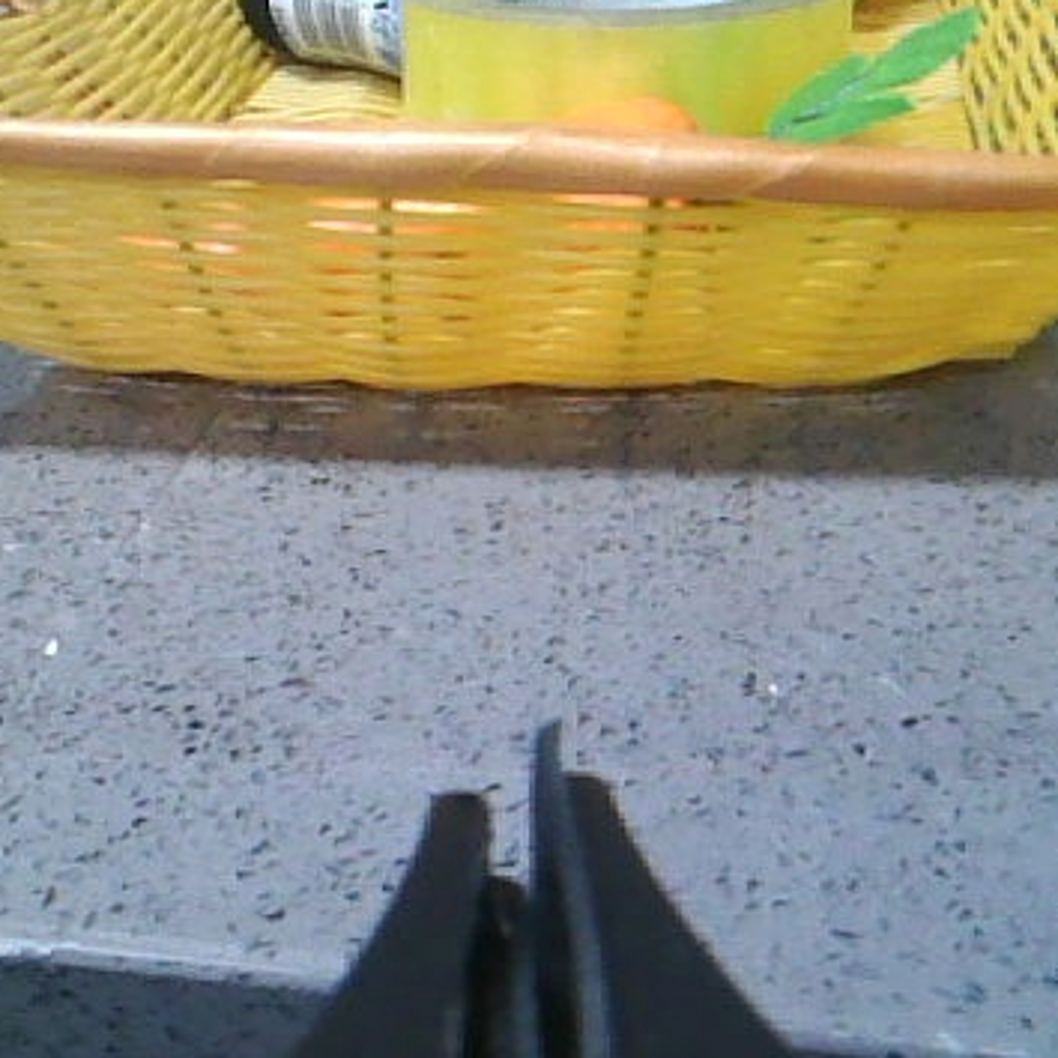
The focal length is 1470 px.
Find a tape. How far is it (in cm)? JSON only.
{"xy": [715, 25], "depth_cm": 32.6}
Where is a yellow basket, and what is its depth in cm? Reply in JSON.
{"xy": [49, 135], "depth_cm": 26.3}
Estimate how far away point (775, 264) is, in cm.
26.9
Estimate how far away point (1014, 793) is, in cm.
20.4
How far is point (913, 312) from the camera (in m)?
0.281
